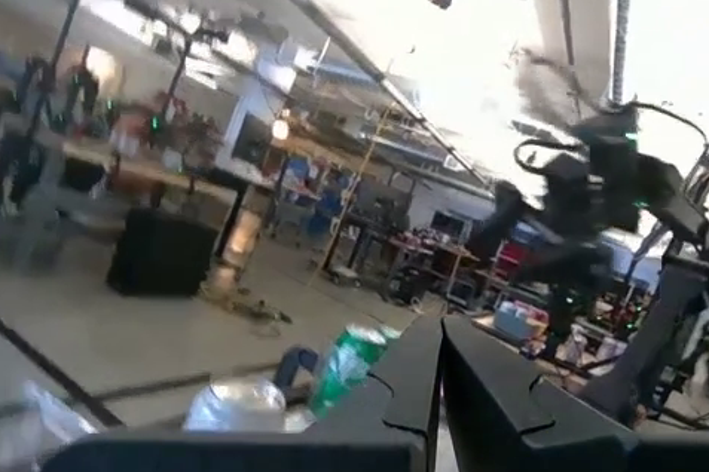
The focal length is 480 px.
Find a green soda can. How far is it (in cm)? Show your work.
Pixel: (358, 351)
Edge pixels: (312, 410), (372, 329)
Apparent size = √((372 - 312)² + (410 - 329)²) = 101 px
Real size ≈ 12.8 cm
Distance = focal length · real size / apparent size = 480 · 12.8 / 101 = 60.8 cm
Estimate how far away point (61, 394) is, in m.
1.992
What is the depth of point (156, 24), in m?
3.884
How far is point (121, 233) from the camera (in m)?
3.524
